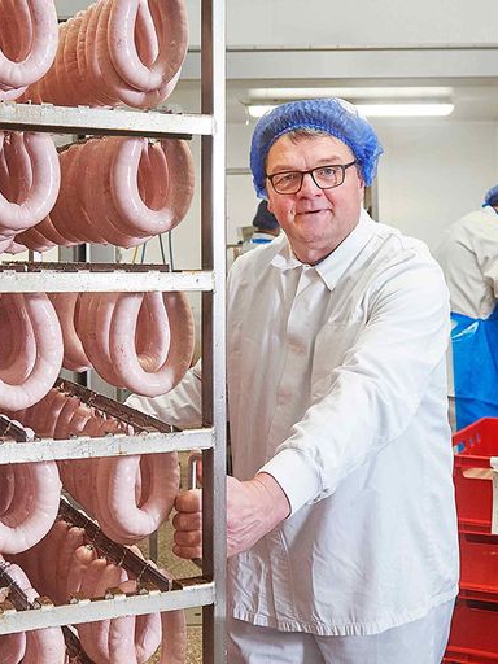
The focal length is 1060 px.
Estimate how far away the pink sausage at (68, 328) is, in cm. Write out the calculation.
Endpoints: (63, 292), (78, 372)
Real size ~ 10.6 cm
Size in pixels = sqrt((78 - 63)**2 + (372 - 292)**2) = 81 px
Depth = focal length * real size / size in pixels = 1060 * 10.6 / 81 = 138.7 cm
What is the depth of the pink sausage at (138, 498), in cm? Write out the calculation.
Endpoints: (134, 455), (134, 544)
Real size ~ 10.2 cm
Size in pixels = 544 - 455 = 89 px
Depth = focal length * real size / size in pixels = 1060 * 10.2 / 89 = 121.5 cm
